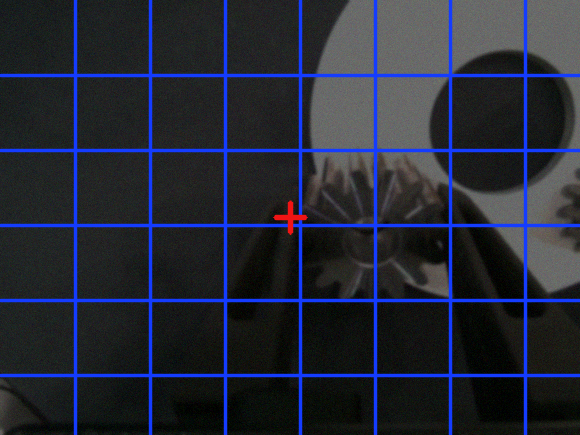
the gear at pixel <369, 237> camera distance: 4.3 inches.
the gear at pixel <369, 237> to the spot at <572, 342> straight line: 2.1 inches.
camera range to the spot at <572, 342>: 2.6 inches.
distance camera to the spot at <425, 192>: 4.3 inches.
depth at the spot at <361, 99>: 5.4 inches.
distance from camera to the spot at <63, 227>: 7.3 inches.
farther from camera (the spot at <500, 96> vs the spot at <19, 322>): The spot at <19, 322>.
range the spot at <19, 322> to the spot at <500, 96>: 9.3 inches.
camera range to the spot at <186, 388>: 2.6 inches.
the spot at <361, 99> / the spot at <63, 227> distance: 5.6 inches.
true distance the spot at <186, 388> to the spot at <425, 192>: 3.1 inches.
